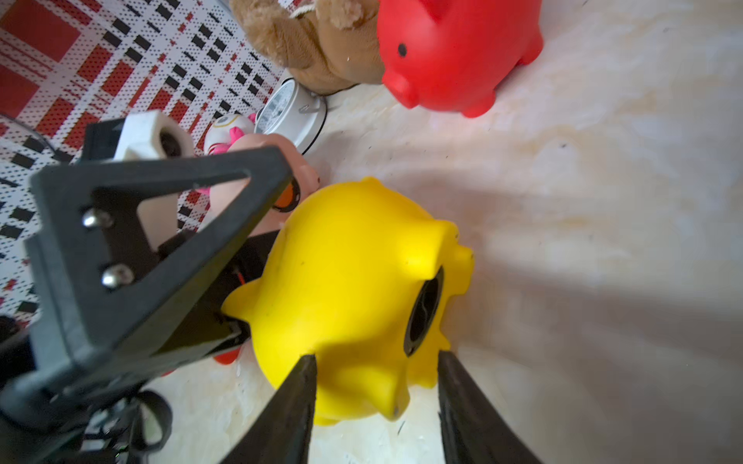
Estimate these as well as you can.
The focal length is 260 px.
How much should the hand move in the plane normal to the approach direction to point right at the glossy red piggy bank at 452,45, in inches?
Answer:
Right 2 inches and up 4 inches
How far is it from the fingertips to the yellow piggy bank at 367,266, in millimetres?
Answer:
37 millimetres
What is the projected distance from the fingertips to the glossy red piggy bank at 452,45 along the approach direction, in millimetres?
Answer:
130 millimetres
